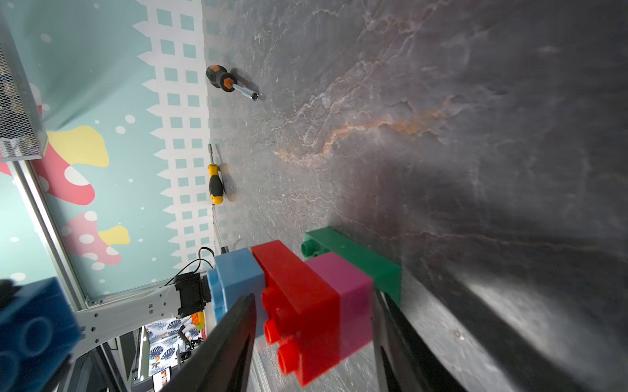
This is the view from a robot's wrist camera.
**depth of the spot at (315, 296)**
3.5 inches

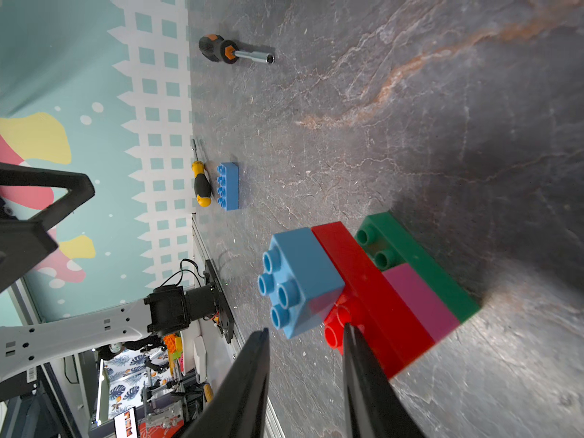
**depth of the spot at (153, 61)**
23.3 inches

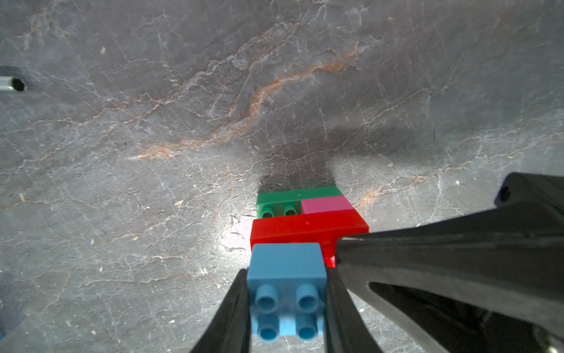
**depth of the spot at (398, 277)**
3.1 inches

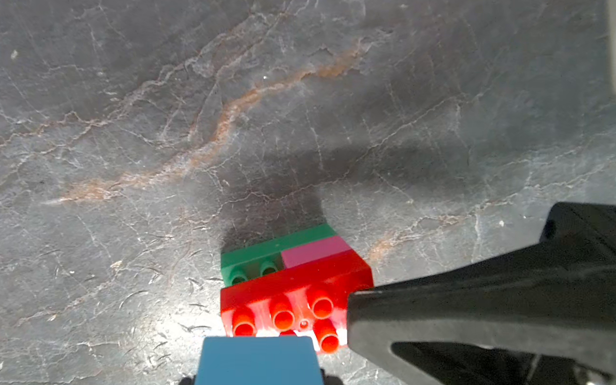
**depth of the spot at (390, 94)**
7.2 inches

